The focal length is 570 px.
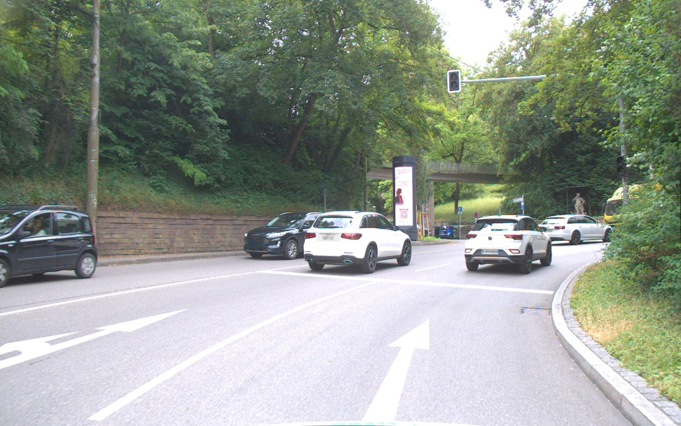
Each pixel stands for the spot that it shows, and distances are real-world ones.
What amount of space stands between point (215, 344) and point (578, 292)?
724 centimetres

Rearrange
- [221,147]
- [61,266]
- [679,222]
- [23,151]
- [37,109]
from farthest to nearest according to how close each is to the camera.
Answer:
[221,147], [37,109], [23,151], [61,266], [679,222]

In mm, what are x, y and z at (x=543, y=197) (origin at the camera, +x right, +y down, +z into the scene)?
(18748, -1107, 54264)

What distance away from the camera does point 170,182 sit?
81.2ft

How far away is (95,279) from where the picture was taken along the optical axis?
12793 millimetres

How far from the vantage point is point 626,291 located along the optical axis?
906 cm

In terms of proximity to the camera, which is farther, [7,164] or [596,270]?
[7,164]

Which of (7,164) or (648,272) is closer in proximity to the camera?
(648,272)

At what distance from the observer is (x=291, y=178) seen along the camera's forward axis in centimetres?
3073

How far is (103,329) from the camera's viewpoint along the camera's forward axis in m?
7.28

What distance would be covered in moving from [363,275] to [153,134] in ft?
41.9

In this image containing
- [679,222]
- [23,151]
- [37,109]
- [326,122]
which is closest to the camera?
[679,222]

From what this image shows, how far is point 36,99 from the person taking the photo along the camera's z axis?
21.4m

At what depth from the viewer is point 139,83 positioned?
22116 millimetres

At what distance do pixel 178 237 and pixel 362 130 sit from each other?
486 inches

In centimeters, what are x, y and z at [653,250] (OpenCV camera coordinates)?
(374, 48, 698)

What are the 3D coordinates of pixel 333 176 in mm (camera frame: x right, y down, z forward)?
(-741, -1883, 34887)

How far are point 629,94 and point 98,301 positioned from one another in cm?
875

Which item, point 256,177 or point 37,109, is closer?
point 37,109

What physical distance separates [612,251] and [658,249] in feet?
3.46

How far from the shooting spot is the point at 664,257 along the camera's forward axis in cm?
660

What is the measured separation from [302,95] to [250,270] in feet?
32.7

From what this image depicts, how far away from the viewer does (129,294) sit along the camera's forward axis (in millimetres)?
10541
